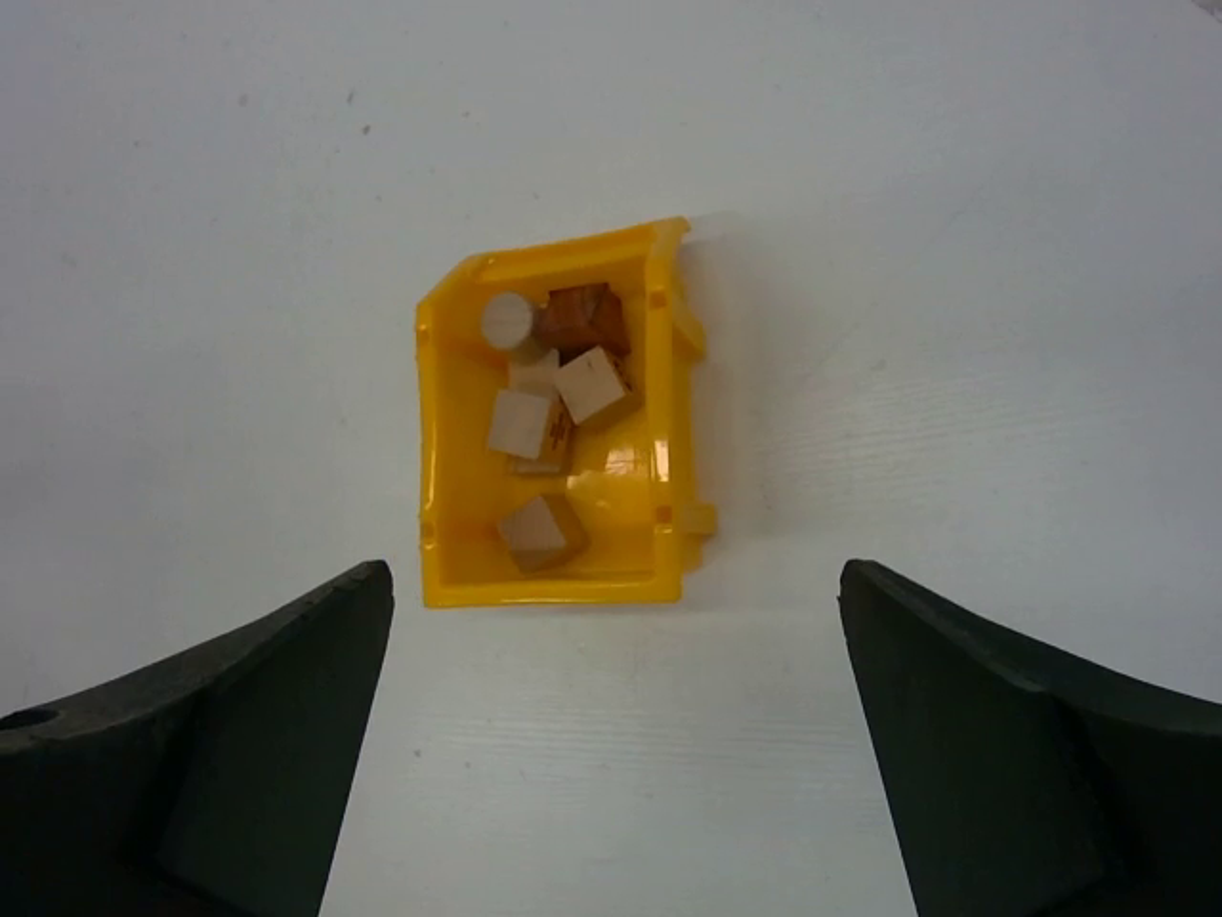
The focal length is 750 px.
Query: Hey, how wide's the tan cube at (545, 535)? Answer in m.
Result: 0.037 m
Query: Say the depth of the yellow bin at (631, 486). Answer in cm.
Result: 37.6 cm
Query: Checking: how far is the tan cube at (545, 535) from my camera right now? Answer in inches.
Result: 14.1 in
